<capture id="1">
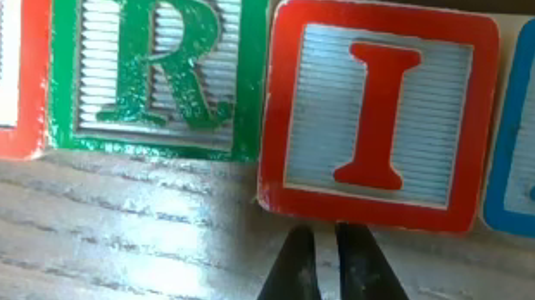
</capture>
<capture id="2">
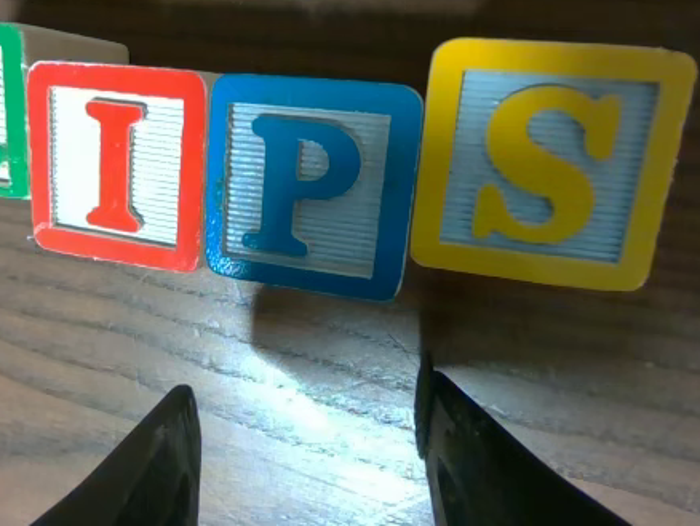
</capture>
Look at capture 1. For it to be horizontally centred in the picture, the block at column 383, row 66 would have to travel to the left.
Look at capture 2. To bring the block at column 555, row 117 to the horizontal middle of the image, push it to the left.
